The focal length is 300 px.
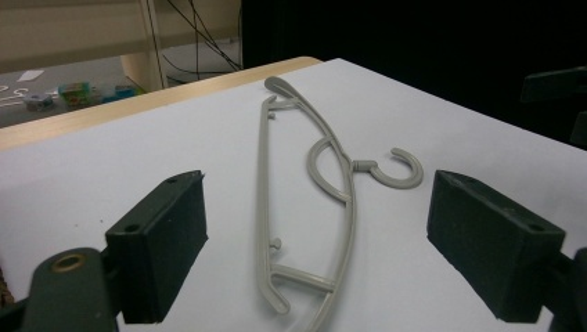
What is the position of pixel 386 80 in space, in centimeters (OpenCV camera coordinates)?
(18.2, -16.7, 58.6)

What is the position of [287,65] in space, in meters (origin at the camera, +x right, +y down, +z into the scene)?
(-0.014, -0.219, 0.654)

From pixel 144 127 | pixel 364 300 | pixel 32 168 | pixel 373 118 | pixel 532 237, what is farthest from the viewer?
pixel 373 118

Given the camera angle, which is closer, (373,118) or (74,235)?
(74,235)

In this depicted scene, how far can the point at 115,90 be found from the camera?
179.7 cm

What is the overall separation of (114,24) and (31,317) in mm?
1684

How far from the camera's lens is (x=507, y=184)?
357mm

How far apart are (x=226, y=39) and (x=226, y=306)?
1.794m

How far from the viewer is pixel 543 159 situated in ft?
1.332

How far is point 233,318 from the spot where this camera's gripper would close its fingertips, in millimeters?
148

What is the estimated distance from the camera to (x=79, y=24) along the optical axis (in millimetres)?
1283

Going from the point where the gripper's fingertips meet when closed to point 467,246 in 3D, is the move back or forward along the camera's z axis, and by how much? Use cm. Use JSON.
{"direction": "back", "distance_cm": 3.0}

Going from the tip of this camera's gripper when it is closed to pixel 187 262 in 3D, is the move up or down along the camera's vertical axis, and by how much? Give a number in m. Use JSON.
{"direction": "down", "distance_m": 0.020}

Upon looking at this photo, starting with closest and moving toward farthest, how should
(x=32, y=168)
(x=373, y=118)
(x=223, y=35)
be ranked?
(x=32, y=168)
(x=373, y=118)
(x=223, y=35)

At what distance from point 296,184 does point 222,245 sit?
0.107 m

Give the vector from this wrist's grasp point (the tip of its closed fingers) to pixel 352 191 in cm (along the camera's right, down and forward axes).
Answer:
(5.2, 1.9, 20.1)

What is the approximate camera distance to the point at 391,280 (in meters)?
0.246

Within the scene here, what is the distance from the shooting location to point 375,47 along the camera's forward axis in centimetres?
111.1

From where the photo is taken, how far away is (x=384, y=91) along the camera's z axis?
541mm

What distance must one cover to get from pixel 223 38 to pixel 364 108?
1.511 m

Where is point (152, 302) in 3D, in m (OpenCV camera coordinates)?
(-0.033, 0.031, 0.069)

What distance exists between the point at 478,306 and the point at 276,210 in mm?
185

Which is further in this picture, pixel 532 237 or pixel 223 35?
pixel 223 35

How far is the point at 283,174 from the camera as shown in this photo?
338mm

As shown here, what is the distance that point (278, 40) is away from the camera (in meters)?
1.444

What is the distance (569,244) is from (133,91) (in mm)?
2047
